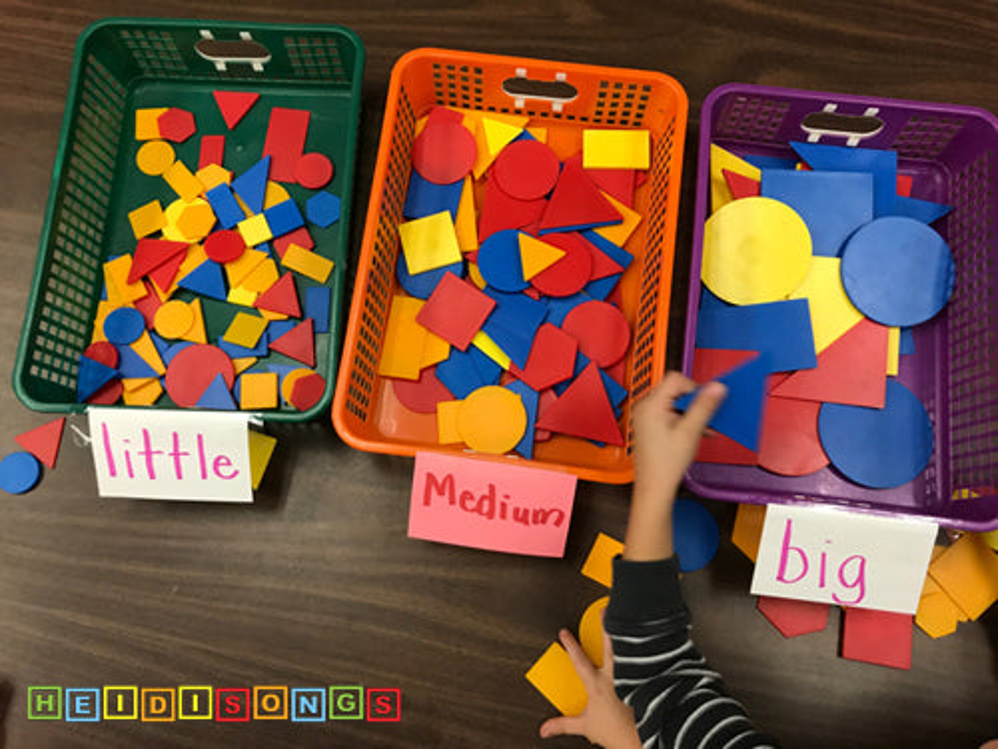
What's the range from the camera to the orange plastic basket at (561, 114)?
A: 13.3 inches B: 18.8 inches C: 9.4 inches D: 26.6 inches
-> D
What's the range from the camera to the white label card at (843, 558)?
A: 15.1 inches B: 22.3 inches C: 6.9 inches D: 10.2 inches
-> B
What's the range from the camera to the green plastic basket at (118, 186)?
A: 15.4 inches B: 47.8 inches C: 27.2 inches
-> C
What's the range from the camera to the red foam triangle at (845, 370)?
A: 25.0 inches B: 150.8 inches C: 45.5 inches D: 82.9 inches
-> A
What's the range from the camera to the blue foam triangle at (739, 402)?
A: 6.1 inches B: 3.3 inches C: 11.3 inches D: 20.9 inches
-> D
